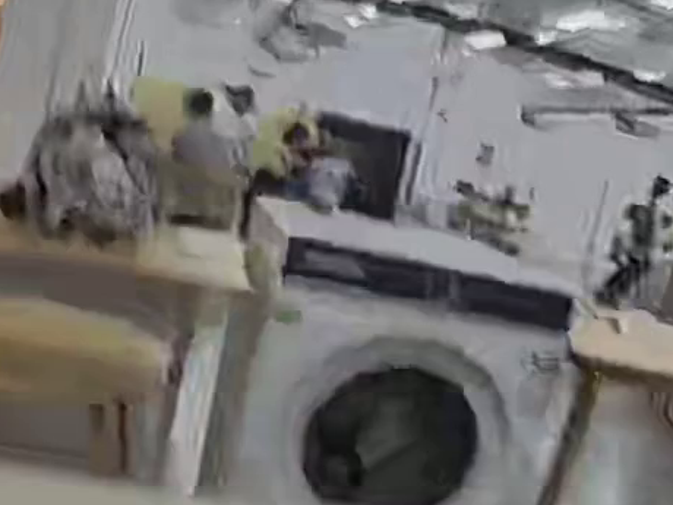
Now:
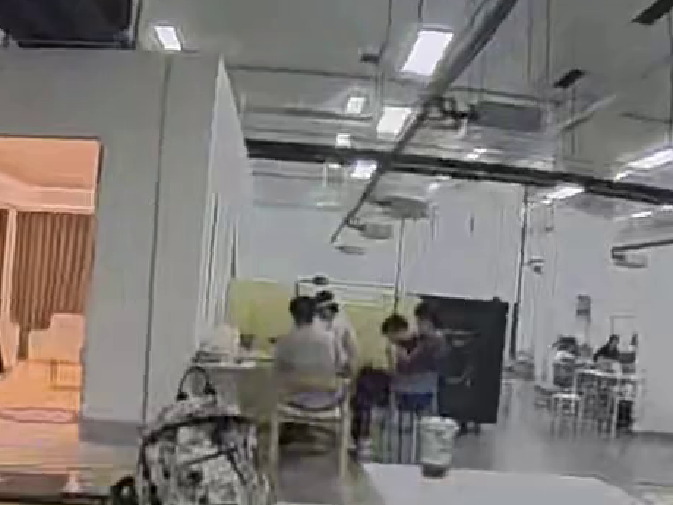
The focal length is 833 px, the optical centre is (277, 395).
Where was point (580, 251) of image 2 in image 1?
[489, 104]
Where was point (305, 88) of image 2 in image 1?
out of view
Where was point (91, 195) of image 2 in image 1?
out of view
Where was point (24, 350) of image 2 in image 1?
out of view
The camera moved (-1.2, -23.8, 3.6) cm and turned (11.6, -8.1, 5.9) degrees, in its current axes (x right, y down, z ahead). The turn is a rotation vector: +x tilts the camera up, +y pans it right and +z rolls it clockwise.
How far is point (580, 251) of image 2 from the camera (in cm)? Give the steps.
Same point in image 1: (489, 104)
Lens distortion: too large to triangulate
Depth by eye ~ 780.3 cm
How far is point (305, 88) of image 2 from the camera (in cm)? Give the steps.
Same point in image 1: out of view, so can't triangulate
Depth by eye ~ 838.7 cm
